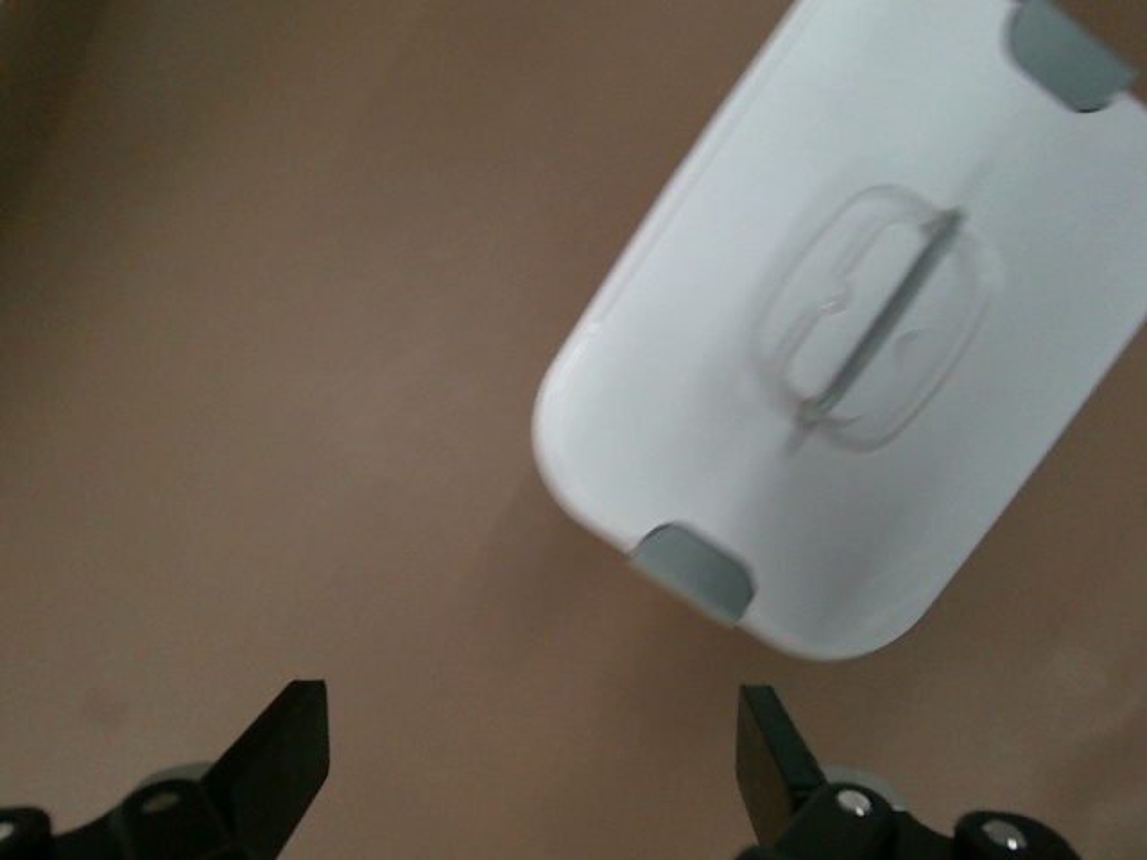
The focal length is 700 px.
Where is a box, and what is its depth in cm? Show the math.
Position in the image: (717, 357)
Opposite edges: (677, 169), (1059, 436)
Size in pixels = √((1059 - 677)² + (436 - 169)²) = 466 px
Actual size ≈ 24.2 cm
Depth = focal length · actual size / size in pixels = 700 · 24.2 / 466 = 36.4 cm
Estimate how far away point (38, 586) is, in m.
0.49
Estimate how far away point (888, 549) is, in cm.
36.6
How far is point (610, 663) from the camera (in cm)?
52.2
